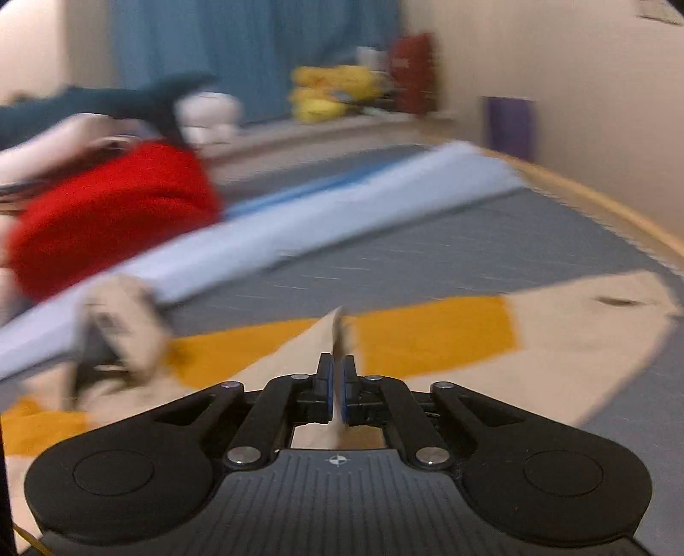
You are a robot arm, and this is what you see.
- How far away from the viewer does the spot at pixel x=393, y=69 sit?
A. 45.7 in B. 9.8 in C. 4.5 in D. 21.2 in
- A
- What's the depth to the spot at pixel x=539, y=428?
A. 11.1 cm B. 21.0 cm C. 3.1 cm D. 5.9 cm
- D
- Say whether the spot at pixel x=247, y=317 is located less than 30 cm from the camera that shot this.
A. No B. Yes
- A
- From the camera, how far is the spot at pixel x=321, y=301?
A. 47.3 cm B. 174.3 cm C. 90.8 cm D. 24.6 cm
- A
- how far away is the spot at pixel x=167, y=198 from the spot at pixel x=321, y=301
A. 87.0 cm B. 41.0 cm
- B
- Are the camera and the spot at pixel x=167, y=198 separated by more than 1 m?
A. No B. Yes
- A
